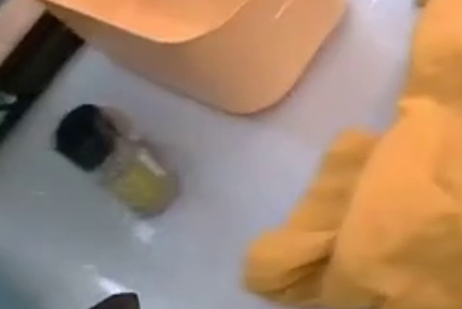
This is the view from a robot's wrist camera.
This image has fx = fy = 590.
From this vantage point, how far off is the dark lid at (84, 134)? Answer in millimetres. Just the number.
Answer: 418
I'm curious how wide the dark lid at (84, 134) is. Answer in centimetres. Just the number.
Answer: 4.2
